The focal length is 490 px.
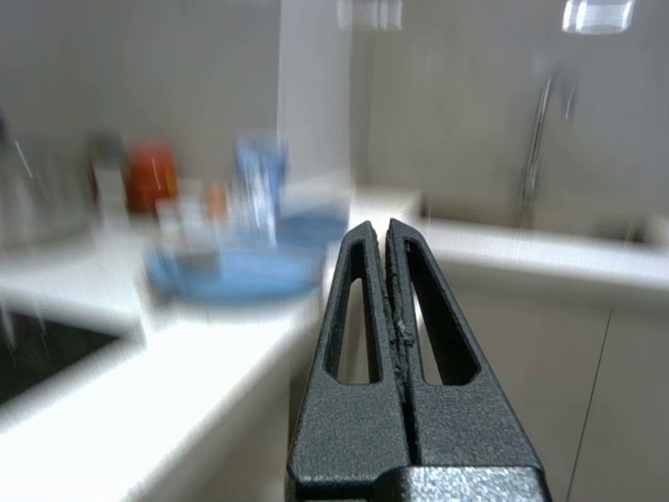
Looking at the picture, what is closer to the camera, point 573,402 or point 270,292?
point 270,292

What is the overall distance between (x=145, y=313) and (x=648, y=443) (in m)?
0.841

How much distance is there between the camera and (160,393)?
13.63 inches

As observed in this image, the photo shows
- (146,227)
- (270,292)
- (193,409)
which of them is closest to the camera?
(193,409)

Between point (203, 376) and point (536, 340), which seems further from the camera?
point (536, 340)

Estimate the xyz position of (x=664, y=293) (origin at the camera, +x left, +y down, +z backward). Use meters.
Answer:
(-0.508, 0.066, -0.742)

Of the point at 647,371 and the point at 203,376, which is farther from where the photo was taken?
the point at 647,371

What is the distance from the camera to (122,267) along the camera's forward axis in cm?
57.0

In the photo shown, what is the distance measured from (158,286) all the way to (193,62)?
53.3 cm

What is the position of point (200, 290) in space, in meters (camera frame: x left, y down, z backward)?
(0.134, 0.039, -0.482)

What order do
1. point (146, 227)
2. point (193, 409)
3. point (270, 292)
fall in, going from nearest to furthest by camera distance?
1. point (193, 409)
2. point (270, 292)
3. point (146, 227)

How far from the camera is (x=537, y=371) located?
841mm

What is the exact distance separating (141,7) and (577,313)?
0.924 meters

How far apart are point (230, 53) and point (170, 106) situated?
0.163 m

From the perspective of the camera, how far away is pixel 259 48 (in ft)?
2.673

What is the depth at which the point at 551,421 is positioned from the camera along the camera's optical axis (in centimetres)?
85.7

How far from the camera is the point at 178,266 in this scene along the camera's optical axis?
527 mm

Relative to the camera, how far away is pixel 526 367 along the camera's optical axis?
845 millimetres

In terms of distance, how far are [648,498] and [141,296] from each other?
91.4cm

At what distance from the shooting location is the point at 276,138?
2.767 feet

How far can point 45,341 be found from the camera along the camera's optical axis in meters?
0.410

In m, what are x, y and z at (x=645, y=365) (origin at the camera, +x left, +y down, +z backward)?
(-0.504, 0.185, -0.780)

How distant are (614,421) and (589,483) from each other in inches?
5.44
